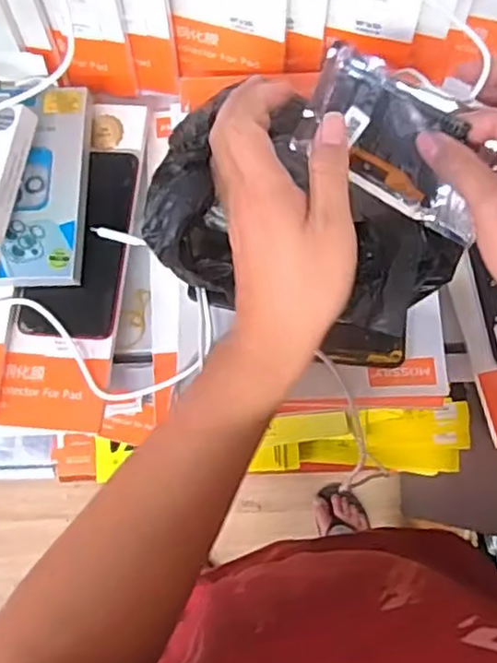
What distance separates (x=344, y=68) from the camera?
40.8 centimetres

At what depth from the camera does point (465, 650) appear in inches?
13.07

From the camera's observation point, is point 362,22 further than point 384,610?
Yes

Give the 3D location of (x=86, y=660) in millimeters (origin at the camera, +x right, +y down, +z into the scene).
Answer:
(-82, 165, 359)

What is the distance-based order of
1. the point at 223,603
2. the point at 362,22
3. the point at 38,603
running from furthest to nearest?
the point at 362,22, the point at 223,603, the point at 38,603

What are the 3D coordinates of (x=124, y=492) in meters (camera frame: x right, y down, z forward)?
(-0.068, 0.087, 0.381)

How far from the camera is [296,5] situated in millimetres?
505

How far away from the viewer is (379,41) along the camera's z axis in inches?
20.62

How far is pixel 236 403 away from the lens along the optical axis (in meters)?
0.39

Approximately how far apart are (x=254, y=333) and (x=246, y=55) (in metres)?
0.28

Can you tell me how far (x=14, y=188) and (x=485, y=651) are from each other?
414 millimetres

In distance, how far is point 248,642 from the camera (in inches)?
14.82

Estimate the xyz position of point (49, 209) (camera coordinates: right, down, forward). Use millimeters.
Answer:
(-150, -92, 509)

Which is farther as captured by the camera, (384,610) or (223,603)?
(223,603)

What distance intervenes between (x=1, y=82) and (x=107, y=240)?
17.7cm

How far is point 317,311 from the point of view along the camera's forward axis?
15.43 inches

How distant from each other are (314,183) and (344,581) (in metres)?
0.24

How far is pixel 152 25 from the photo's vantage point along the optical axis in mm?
525

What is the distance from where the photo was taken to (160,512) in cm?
37.8

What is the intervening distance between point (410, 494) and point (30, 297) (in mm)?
1098

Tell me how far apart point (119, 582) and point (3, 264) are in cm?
24.8

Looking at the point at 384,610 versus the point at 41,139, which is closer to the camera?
the point at 384,610

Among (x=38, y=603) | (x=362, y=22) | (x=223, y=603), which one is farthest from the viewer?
(x=362, y=22)
